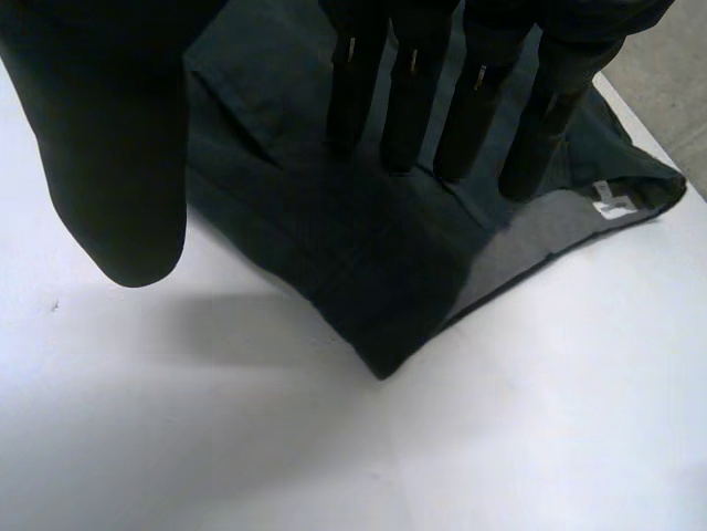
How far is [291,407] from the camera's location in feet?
0.457

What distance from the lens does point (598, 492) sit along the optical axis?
0.602 feet

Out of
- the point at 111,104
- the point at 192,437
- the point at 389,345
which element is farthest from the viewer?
the point at 389,345

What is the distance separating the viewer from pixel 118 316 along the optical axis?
13.1 centimetres

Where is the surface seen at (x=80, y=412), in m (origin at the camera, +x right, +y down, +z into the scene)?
(-0.071, 0.039, 0.113)

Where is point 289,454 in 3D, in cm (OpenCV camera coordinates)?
(-1.8, 5.8, 13.2)

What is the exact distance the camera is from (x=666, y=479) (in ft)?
0.680

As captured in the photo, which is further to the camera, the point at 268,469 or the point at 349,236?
the point at 349,236

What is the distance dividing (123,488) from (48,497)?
1.6 cm

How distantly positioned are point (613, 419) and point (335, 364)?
6.05 inches

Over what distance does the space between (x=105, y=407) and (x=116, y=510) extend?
0.026 m

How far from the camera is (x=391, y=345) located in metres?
0.173

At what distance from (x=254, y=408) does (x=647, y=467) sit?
19.4 cm

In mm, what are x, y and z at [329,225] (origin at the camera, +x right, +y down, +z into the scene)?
(-9, -16, 189)

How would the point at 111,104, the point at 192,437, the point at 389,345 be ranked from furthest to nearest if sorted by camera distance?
the point at 389,345, the point at 192,437, the point at 111,104

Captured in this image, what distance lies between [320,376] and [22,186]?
0.383 feet

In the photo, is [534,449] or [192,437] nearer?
[192,437]

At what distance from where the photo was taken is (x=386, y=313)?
0.180 m

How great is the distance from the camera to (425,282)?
0.650ft

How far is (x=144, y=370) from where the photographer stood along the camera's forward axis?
12.6 centimetres

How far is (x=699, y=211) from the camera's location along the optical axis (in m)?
0.484

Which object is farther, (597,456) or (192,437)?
(597,456)

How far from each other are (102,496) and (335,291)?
0.099 m
